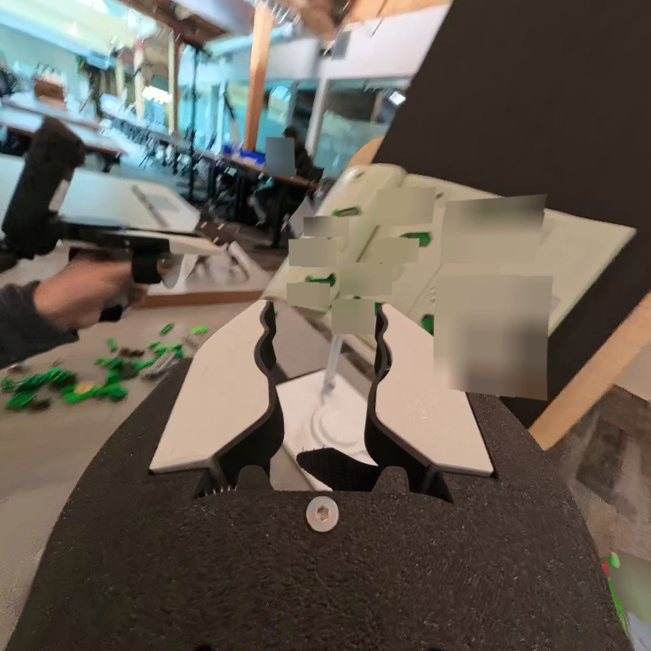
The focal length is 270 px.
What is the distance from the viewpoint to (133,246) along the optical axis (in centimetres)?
26.7

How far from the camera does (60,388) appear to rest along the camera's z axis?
13.33 inches

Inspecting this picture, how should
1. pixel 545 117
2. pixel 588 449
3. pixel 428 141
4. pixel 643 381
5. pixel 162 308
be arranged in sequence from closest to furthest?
pixel 545 117 < pixel 428 141 < pixel 162 308 < pixel 588 449 < pixel 643 381

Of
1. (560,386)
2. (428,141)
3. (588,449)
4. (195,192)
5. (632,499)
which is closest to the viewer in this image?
(560,386)

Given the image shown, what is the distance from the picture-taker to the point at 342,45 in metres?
4.484

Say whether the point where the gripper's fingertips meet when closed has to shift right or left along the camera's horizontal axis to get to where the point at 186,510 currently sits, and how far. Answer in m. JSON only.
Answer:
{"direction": "left", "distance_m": 0.025}

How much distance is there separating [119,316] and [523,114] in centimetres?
45.7

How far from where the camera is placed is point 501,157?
24.4 centimetres

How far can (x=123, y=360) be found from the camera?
40.0 cm

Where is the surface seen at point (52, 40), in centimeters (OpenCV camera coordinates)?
(-410.9, -429.3, 411.4)

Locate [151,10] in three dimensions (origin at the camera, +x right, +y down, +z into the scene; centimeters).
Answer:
(-282.8, -512.9, 444.5)

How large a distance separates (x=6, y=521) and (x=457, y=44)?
1.992 feet

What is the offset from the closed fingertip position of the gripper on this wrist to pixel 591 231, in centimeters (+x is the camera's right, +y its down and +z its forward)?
(19.4, -5.9, 5.6)

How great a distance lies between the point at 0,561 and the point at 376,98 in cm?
558.7

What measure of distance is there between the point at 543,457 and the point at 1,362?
399 millimetres

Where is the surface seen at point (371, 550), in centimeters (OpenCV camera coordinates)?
(0.8, 3.7, 4.5)

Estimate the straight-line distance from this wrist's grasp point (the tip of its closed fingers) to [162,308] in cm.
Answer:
51.2

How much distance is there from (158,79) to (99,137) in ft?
13.138

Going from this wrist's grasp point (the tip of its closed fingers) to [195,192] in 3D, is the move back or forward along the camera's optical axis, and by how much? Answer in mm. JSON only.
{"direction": "forward", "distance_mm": 4393}

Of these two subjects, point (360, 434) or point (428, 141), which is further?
point (360, 434)

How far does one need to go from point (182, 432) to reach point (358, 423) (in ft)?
1.216

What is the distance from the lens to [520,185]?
232mm

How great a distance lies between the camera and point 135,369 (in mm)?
390

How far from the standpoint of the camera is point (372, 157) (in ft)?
1.111

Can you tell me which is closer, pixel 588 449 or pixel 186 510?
pixel 186 510

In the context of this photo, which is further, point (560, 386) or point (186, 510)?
point (560, 386)

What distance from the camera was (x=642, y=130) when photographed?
191 millimetres
